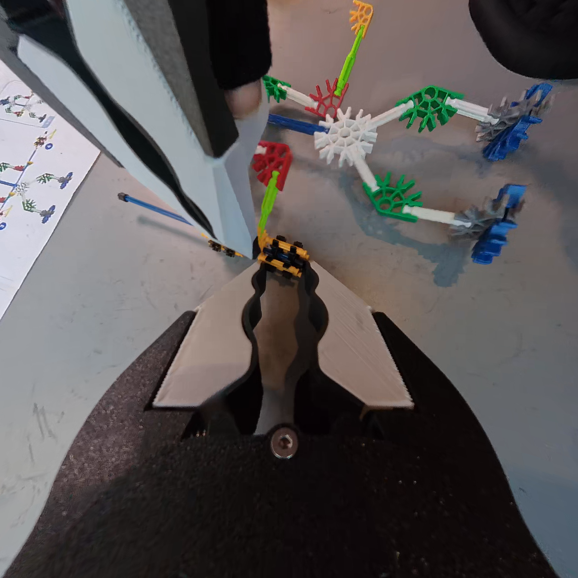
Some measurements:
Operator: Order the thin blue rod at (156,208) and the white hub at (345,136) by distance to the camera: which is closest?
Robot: white hub
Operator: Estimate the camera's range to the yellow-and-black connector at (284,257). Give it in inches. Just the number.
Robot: 5.4
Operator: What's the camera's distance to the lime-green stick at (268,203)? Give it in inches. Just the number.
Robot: 5.3
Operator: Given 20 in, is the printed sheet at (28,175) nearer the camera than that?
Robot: yes
